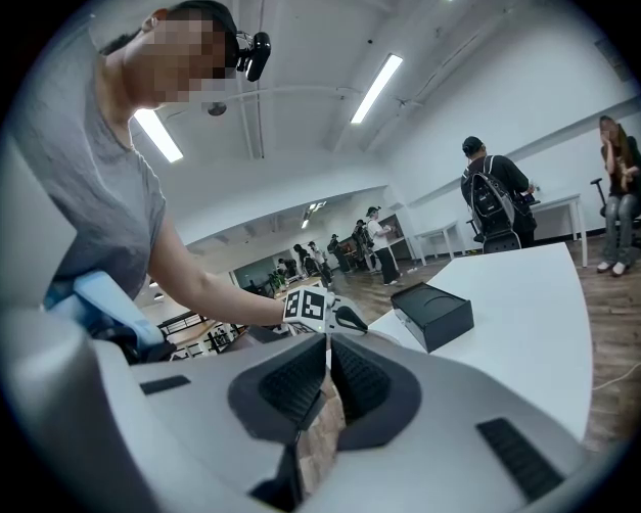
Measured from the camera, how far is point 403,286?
2280 mm

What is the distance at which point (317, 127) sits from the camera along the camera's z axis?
2.183 m

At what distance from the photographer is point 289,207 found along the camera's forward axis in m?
2.437

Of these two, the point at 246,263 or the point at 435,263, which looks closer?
the point at 435,263

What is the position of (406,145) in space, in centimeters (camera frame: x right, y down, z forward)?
(163.0, -212.5, 234.9)

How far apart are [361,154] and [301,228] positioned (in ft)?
7.849

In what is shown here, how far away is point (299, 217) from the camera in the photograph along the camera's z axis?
427.5cm

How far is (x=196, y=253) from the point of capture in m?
3.779

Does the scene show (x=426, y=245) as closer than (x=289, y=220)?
Yes

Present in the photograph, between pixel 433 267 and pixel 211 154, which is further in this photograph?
pixel 433 267

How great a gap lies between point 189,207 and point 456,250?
462.3cm

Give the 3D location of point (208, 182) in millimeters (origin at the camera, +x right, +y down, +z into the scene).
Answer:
(-1861, -1217, 2102)

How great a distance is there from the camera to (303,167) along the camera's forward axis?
254.9 centimetres

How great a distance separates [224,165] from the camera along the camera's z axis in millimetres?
2176

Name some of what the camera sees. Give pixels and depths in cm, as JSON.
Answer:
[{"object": "black box", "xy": [431, 312], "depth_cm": 32.3}]

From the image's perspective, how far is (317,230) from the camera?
4.312m

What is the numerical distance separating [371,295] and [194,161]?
365.8cm

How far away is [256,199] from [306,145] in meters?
1.437
